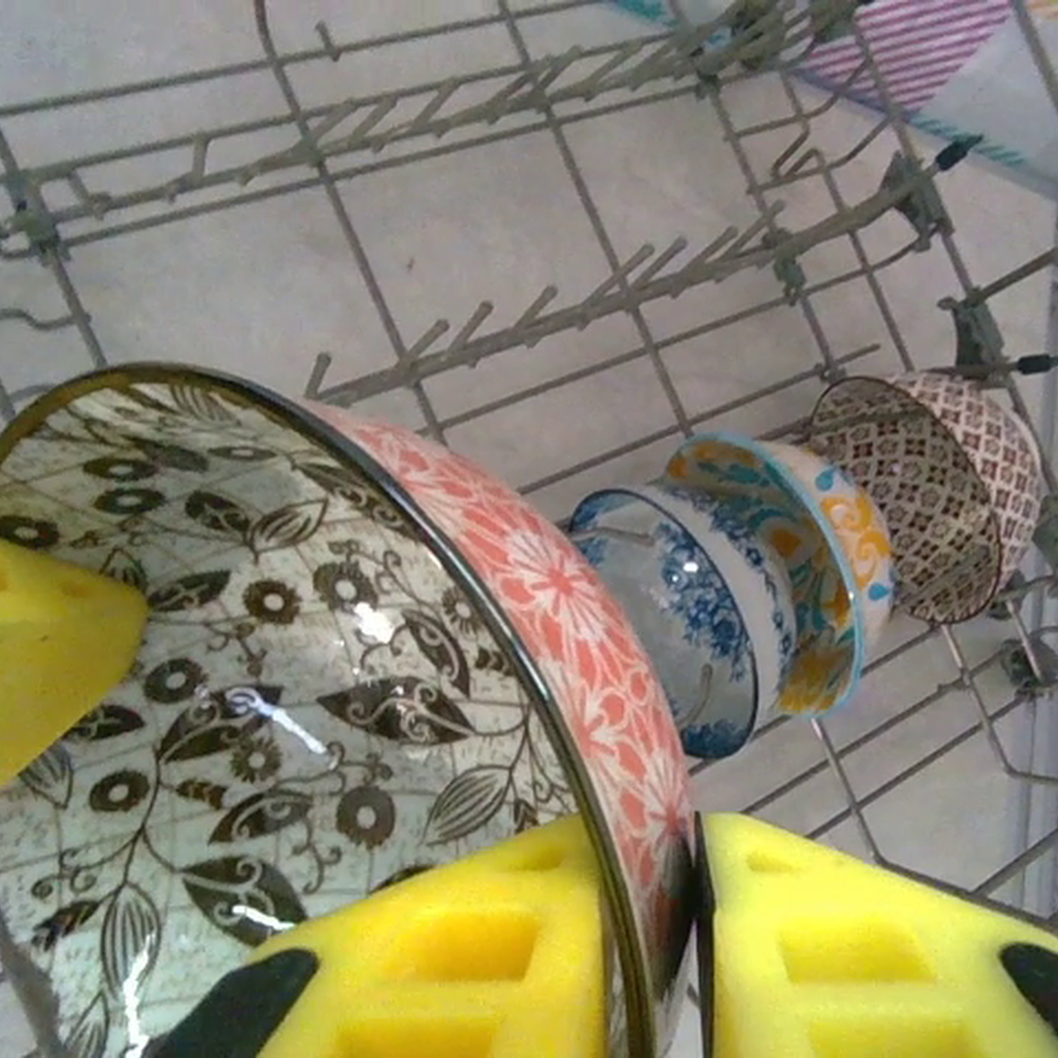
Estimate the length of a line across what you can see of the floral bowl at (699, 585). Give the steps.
Real size ~ 9.4 cm
Edges: (643, 488), (763, 713)
Size in pixels = sqrt((763 - 643)**2 + (713 - 488)**2) = 255 px
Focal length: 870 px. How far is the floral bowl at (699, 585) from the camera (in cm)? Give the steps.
Distance = focal length * real size / size in pixels = 870 * 9.4 / 255 = 32.1 cm
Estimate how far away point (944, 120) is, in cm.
54.5
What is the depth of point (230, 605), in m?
0.141
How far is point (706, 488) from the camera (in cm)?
35.0
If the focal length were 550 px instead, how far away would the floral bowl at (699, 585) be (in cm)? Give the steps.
Distance = focal length * real size / size in pixels = 550 * 9.4 / 255 = 20.3 cm
